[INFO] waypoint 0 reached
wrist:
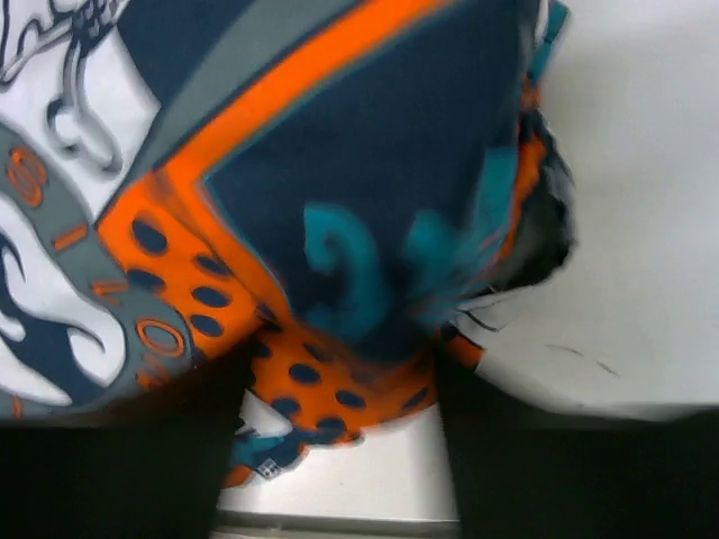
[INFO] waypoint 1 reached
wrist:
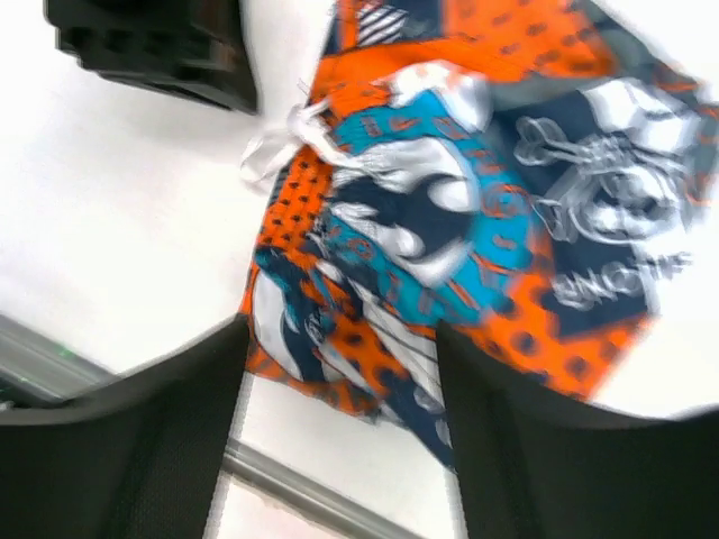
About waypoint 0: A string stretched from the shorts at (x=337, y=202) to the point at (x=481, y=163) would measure 0.031 metres.
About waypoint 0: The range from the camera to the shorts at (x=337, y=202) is 0.096 metres.
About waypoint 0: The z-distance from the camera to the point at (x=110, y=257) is 0.140 metres.
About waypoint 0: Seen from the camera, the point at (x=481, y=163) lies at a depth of 0.091 metres.
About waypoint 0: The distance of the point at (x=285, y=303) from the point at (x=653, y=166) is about 0.132 metres.
